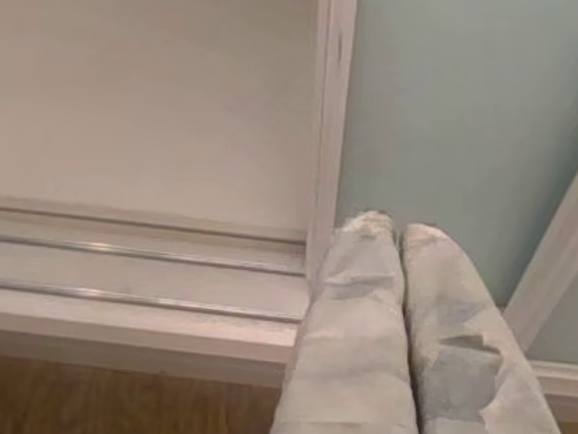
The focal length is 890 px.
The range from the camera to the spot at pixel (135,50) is 78.3 cm.
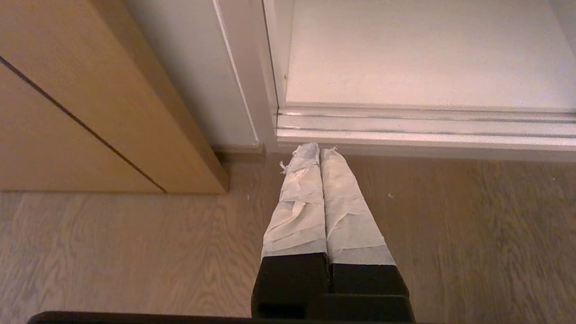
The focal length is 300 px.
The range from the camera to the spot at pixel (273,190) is 73.2 cm.
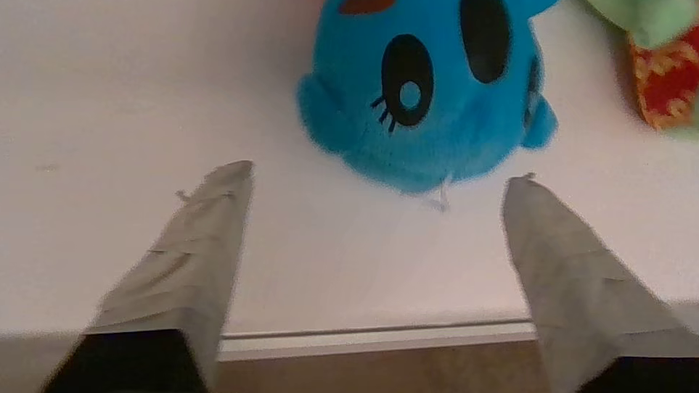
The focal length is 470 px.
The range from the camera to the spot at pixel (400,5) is 17.7 cm.
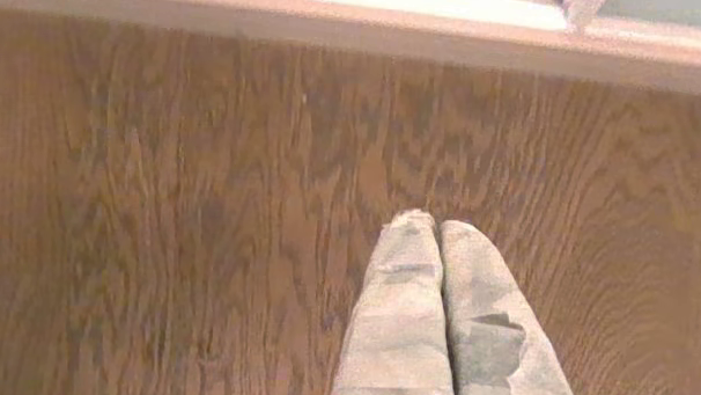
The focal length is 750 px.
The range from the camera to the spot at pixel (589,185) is 61.3 cm.
